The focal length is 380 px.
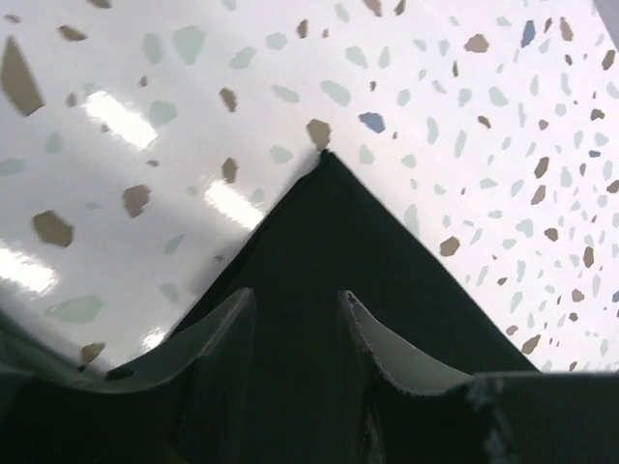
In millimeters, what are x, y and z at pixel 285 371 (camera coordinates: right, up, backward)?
(-19, -86, -236)

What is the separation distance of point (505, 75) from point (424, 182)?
0.351 ft

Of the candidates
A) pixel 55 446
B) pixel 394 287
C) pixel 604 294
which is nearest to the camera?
pixel 55 446

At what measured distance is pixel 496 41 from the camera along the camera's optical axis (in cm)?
27.1

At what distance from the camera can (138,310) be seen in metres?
0.198

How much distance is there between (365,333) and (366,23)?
20.3 centimetres

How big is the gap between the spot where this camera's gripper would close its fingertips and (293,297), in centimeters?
8.5

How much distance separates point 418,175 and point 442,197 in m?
0.027

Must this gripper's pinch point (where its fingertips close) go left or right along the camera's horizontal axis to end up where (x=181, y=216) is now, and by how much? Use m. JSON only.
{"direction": "left", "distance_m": 0.063}

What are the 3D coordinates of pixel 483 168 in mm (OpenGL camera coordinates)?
(126, 50, -282)

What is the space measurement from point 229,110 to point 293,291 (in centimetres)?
11.1

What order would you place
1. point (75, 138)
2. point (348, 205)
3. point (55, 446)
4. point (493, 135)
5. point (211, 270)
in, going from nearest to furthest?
point (55, 446)
point (75, 138)
point (211, 270)
point (348, 205)
point (493, 135)

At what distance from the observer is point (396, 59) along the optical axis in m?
0.239

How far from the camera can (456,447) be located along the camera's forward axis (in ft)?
0.128

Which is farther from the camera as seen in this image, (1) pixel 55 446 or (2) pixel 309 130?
(2) pixel 309 130

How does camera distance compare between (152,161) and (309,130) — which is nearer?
(152,161)

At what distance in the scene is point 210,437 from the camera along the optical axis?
8.3cm

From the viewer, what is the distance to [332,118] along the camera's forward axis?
22.8 centimetres

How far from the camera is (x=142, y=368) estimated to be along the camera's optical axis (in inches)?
2.92

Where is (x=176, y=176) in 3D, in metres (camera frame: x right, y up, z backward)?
(-0.073, 0.031, -0.197)

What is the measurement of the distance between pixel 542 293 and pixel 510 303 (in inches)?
1.58

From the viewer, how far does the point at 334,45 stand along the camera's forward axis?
222mm

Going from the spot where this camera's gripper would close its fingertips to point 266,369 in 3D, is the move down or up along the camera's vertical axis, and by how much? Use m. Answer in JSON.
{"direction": "down", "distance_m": 0.058}

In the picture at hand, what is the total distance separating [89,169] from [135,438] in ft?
0.538

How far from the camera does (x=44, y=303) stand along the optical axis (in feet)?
0.591

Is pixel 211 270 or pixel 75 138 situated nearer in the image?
pixel 75 138

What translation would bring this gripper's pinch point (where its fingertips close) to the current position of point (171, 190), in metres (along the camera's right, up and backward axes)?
(-0.067, 0.048, -0.049)
